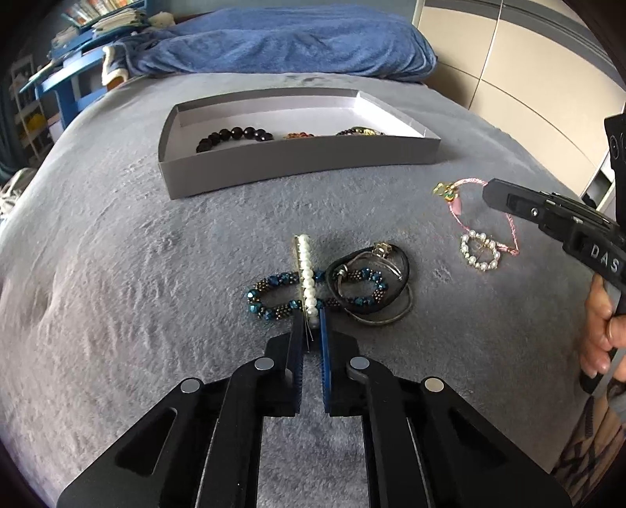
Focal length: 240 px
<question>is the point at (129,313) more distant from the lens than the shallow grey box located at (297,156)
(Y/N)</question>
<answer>N</answer>
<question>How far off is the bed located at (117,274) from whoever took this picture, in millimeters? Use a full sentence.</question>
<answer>Measured from the camera, the bed located at (117,274) is 120 mm away.</answer>
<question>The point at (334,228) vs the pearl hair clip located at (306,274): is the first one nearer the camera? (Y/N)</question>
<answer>N</answer>
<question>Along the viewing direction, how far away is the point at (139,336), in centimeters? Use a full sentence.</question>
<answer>In this image, the depth of the point at (139,336) is roughly 10.0 cm.</answer>
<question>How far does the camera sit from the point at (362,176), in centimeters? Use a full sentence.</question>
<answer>From where the picture was taken, the point at (362,176) is about 21.1 cm away.</answer>
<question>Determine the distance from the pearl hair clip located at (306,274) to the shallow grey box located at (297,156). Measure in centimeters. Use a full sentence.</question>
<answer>The pearl hair clip located at (306,274) and the shallow grey box located at (297,156) are 10.6 cm apart.</answer>
